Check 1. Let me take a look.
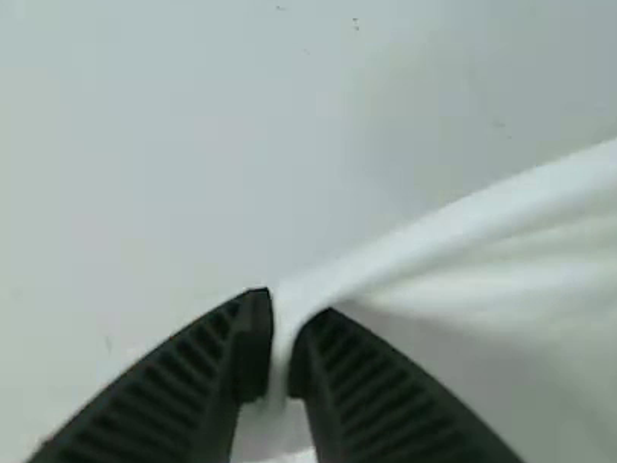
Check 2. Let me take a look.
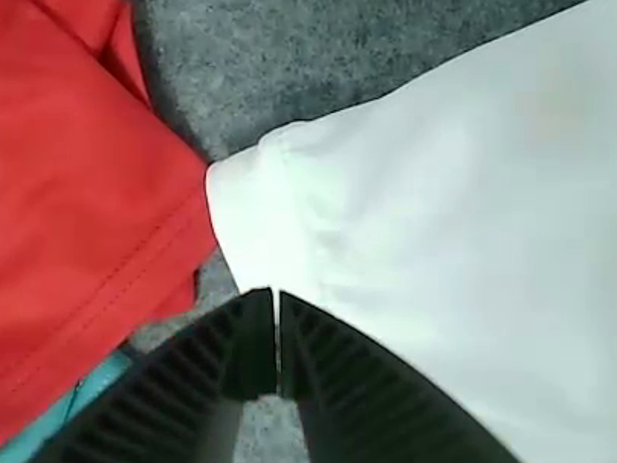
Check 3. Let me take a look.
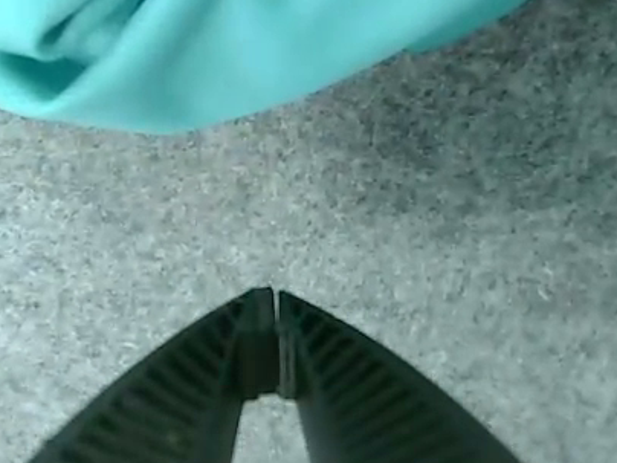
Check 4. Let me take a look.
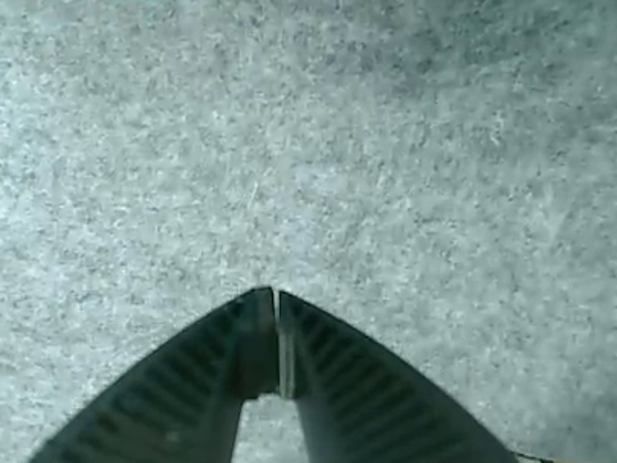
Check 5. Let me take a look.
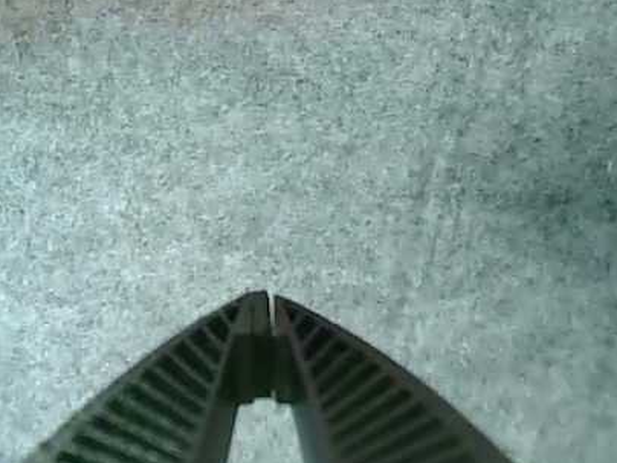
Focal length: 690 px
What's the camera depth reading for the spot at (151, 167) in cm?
Roughly 25.5 cm from the viewpoint.

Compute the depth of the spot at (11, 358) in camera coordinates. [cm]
26.6 cm.

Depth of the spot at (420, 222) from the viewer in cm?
It's roughly 23.3 cm from the lens.

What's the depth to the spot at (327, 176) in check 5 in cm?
Roughly 24.0 cm from the viewpoint.

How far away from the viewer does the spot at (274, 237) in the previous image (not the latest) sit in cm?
It's 20.0 cm away.

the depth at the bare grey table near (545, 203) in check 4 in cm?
Roughly 19.3 cm.

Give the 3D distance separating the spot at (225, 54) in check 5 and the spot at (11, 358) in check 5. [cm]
I get 14.0 cm.

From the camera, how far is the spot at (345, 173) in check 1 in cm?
I'd estimate 31.5 cm.

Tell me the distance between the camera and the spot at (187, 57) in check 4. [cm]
Somewhere near 17.9 cm.

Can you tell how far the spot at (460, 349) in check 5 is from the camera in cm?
About 23.0 cm.

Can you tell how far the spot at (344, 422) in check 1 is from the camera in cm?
Depth: 9.8 cm.

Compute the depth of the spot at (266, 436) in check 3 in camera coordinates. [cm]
The camera is 18.7 cm from the spot at (266, 436) in check 3.

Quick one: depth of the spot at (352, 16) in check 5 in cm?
Estimated at 23.8 cm.

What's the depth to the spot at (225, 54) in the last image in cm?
That's 24.9 cm.

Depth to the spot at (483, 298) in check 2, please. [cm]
About 21.2 cm from the camera.

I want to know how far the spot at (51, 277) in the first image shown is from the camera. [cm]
Looks like 31.7 cm.

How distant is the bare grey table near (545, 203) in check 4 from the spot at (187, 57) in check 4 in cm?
10.6 cm

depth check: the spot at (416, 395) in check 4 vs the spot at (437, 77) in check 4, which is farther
It would be the spot at (437, 77) in check 4.

